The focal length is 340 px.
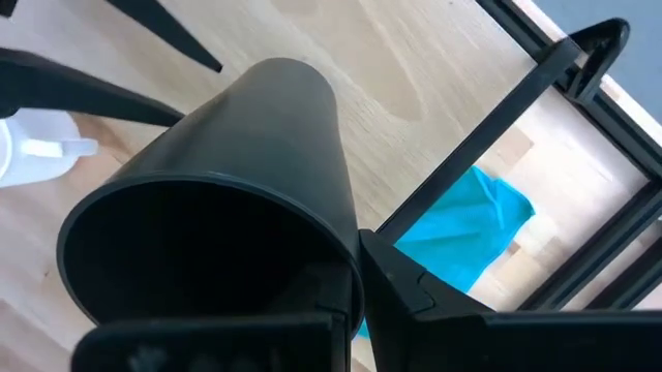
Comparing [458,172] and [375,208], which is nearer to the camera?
[458,172]

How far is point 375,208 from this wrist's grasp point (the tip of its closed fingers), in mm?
107

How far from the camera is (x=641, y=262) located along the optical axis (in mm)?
348

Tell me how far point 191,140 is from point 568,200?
1.294 feet

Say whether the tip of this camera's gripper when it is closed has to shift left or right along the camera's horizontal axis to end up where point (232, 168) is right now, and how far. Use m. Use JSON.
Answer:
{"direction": "left", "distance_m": 0.034}

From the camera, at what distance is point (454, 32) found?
20.0 cm

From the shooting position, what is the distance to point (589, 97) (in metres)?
0.32

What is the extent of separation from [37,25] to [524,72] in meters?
0.46

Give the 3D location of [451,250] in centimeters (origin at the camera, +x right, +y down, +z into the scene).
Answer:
(12.5, 6.7, 34.8)

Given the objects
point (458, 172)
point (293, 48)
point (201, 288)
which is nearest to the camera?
point (201, 288)

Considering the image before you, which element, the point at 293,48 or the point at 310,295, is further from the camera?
the point at 293,48

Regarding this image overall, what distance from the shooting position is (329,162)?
112 millimetres

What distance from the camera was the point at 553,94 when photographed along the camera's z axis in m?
0.34

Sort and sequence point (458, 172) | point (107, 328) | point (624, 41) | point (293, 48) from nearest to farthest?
point (107, 328)
point (458, 172)
point (293, 48)
point (624, 41)

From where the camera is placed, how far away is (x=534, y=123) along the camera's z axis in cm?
34.9

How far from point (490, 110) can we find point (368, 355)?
1.009 ft

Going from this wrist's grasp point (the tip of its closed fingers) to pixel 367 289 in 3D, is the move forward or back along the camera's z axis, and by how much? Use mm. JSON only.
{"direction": "back", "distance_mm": 18}

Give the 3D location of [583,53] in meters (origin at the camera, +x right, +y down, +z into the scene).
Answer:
(0.247, -0.129, 0.325)

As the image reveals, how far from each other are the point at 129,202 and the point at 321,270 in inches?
2.84

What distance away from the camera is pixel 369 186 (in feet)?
0.70

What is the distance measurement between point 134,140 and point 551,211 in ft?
1.49

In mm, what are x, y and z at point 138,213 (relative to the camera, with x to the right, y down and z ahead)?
(-65, 9, 113)

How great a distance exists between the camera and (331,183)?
0.10 m

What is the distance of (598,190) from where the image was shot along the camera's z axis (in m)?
0.35

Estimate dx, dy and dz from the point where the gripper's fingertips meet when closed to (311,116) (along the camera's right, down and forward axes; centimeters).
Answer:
(-1.8, -4.7, 2.8)

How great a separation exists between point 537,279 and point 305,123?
0.36 meters

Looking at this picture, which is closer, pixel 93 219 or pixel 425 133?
pixel 93 219
